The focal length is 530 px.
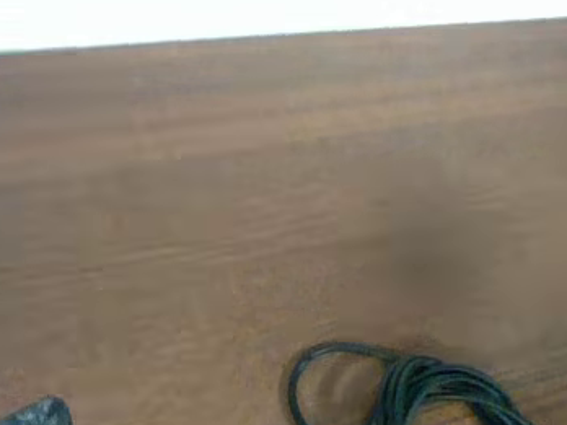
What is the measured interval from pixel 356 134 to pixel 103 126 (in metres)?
0.214

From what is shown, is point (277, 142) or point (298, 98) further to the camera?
point (298, 98)

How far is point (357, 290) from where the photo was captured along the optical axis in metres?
0.386

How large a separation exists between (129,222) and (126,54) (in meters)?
0.186

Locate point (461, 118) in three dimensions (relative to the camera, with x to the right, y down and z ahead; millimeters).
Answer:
(176, -93, 512)

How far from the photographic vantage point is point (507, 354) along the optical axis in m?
0.366

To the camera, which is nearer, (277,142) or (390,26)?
(277,142)

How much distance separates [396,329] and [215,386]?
0.431 feet

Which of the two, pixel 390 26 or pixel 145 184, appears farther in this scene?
pixel 390 26

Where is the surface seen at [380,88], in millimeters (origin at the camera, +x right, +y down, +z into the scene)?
(97, -122, 524)

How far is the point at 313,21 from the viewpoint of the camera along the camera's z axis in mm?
553

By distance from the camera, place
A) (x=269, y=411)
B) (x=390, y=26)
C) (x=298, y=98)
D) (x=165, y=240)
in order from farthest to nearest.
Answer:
(x=390, y=26), (x=298, y=98), (x=165, y=240), (x=269, y=411)

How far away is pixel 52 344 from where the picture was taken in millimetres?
342

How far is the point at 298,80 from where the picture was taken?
51.5 centimetres

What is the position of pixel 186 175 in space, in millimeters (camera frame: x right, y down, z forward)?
(-75, -29, 433)

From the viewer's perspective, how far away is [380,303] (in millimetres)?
382

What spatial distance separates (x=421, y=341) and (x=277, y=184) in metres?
0.169

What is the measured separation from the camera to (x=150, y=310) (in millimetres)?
362

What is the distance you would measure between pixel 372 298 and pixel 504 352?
0.343 feet

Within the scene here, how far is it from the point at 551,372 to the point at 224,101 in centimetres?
35.1

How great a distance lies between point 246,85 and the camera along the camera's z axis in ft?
1.647

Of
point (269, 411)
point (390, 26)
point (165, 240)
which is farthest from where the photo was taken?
point (390, 26)

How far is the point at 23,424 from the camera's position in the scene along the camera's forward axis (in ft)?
0.269
